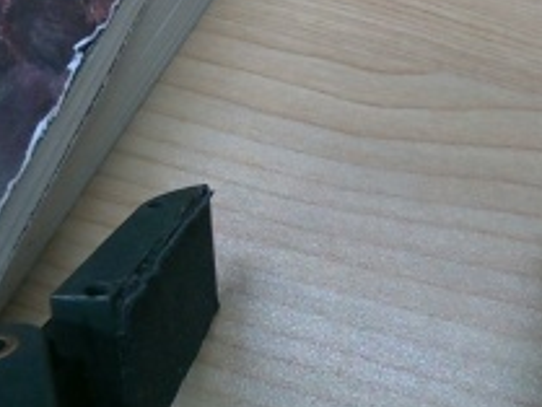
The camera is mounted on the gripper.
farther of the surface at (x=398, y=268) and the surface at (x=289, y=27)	The surface at (x=289, y=27).
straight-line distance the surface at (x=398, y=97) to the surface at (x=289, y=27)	34 mm.
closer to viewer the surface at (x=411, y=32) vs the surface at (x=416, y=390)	The surface at (x=416, y=390).
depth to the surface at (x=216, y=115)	128 mm.
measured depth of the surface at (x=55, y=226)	119 mm.
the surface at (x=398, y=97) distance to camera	124 mm.
